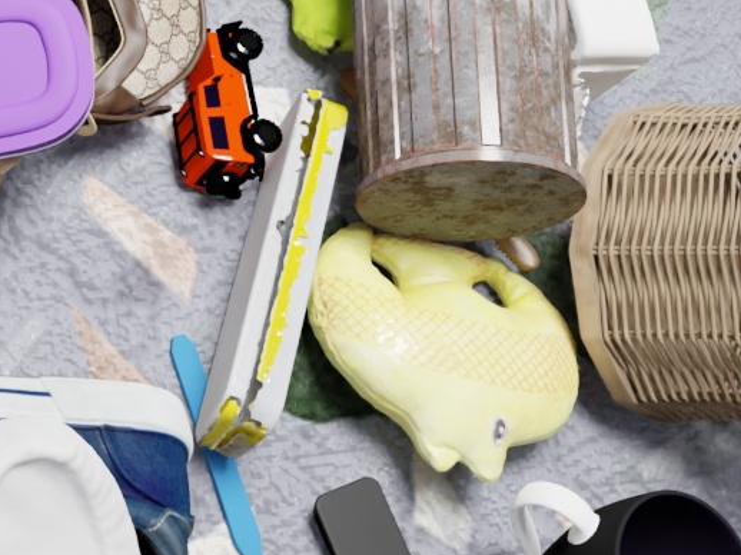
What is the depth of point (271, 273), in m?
0.679
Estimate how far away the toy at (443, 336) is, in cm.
72.0
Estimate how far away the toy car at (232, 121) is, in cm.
74.3
